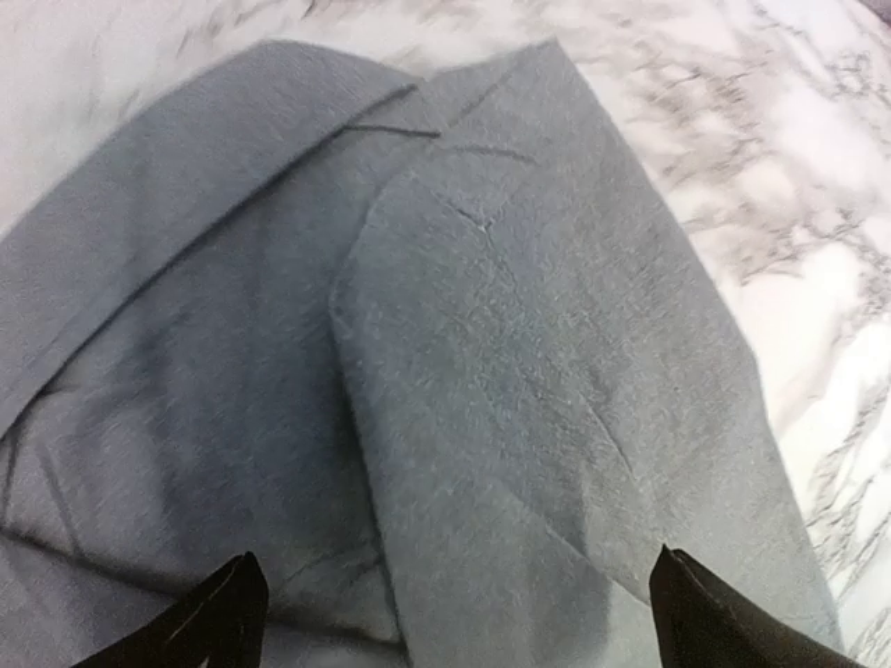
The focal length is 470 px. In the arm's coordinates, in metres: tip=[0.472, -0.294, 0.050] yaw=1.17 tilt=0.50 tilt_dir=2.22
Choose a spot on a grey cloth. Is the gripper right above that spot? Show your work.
Grey cloth: pixel (382, 330)
Going straight down, the gripper lands at: (427, 530)
Gap right in the image ≈ -0.010 m
Gap up in the image ≈ 0.058 m
Image right, in the arm's axes = (cos(yaw), sin(yaw)) = (cos(1.17), sin(1.17)) = (0.390, 0.921)
Image up, in the arm's axes = (-sin(yaw), cos(yaw)) = (-0.921, 0.390)
Move = gap right × image right + gap up × image up = -0.010 × (0.390, 0.921) + 0.058 × (-0.921, 0.390) = (-0.057, 0.013) m
New position = tip + move = (0.472, -0.294) + (-0.057, 0.013) = (0.415, -0.281) m
Distance to move = √((-0.057)² + 0.013²) = 0.058 m
Lined up (within 0.02 m)? 0.058 ≥ 0.02, so no
